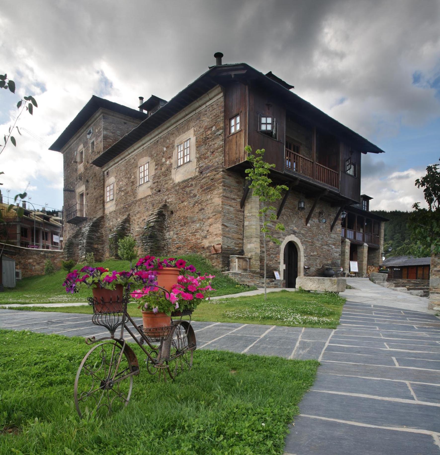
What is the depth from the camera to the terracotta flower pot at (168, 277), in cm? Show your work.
Opposite edges: (168, 267), (168, 291)
Real size across the view ≈ 21.8 cm
Apparent size = 291 - 267 = 24 px
Focal length ≈ 310 px
Depth = focal length · real size / apparent size = 310 · 21.8 / 24 = 281.6 cm
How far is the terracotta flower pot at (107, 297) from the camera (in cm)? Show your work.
Opposite edges: (93, 298), (123, 298)
Real size across the view ≈ 21.9 cm
Apparent size = 123 - 93 = 30 px
Depth = focal length · real size / apparent size = 310 · 21.9 / 30 = 226.3 cm
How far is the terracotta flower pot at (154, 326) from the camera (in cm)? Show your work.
Opposite edges: (142, 323), (170, 323)
Real size across the view ≈ 25.1 cm
Apparent size = 170 - 142 = 28 px
Depth = focal length · real size / apparent size = 310 · 25.1 / 28 = 277.9 cm
